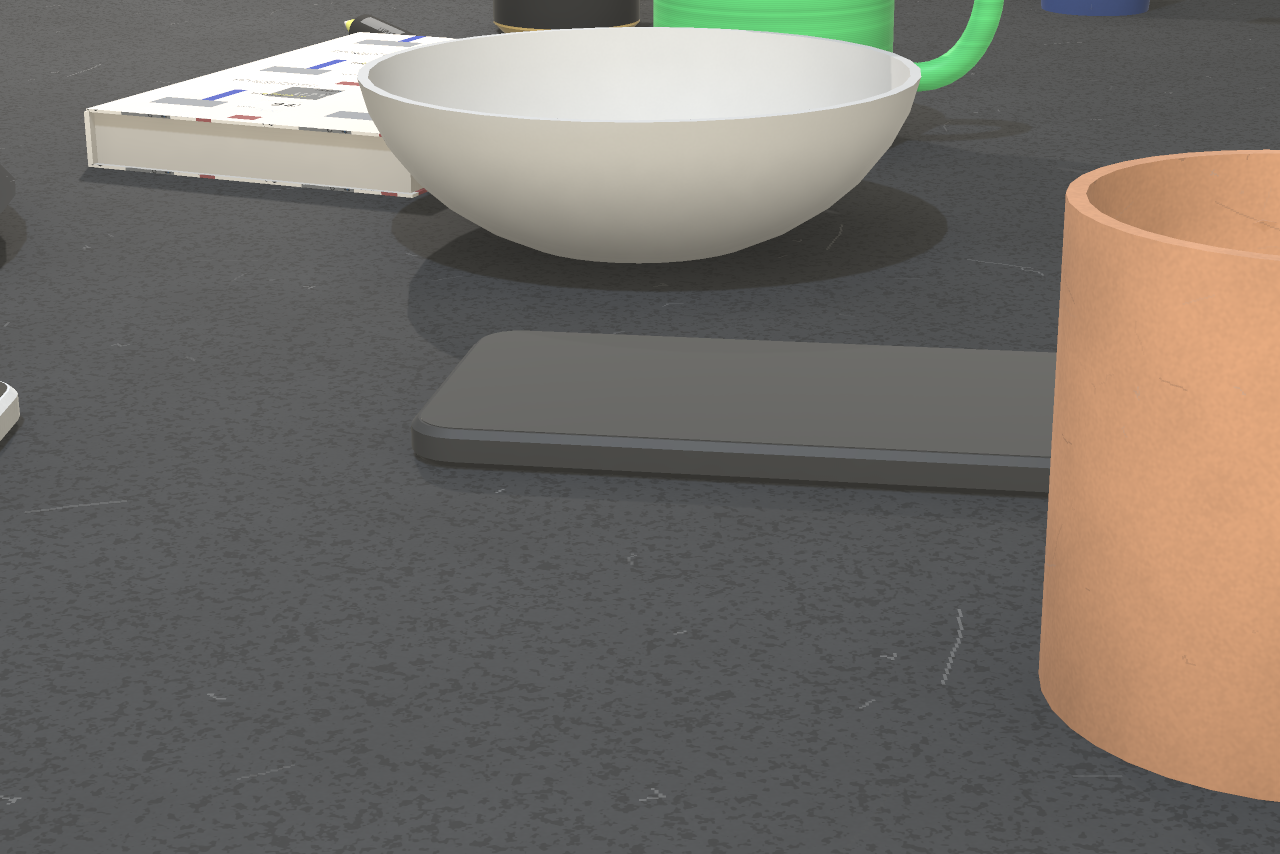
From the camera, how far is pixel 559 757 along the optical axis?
340 mm

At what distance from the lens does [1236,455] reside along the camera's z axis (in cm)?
31.3

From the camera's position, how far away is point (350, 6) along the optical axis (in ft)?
3.593

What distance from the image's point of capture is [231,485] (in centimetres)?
45.3

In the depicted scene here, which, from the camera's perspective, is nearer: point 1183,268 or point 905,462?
point 1183,268

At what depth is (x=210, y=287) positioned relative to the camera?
599mm

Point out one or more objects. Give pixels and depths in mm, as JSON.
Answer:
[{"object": "mug", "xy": [1169, 470], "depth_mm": 320}, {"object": "bowl", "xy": [639, 163], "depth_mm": 570}]

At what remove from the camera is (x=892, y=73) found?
65.5 centimetres

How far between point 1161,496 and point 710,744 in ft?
0.253

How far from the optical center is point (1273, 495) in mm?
312

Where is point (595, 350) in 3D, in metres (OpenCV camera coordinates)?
(-0.010, -0.017, 0.513)

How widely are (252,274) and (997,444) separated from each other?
0.242m

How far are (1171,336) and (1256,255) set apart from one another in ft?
0.056

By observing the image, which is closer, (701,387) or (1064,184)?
(701,387)

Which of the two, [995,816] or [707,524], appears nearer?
[995,816]

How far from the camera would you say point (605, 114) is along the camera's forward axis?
0.707 m

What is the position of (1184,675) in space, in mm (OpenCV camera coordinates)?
(78, 36, 327)

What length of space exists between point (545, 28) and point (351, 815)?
0.706 metres
